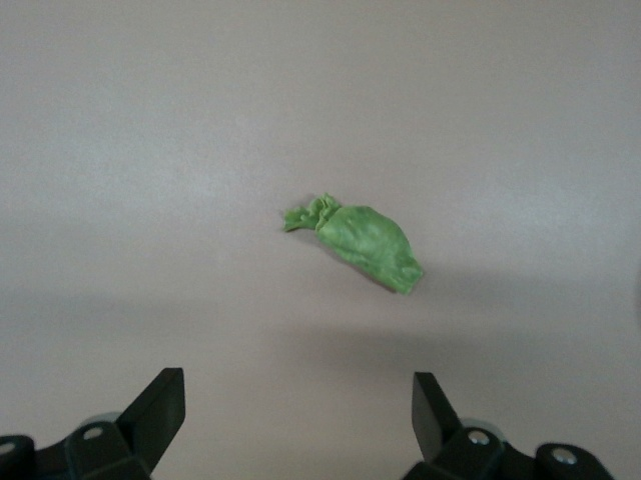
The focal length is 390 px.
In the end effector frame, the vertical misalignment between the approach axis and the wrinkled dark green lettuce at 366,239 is 50 millimetres up.
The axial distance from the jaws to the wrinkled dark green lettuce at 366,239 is 187 millimetres.
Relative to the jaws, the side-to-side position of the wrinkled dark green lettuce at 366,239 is 48 millimetres right.
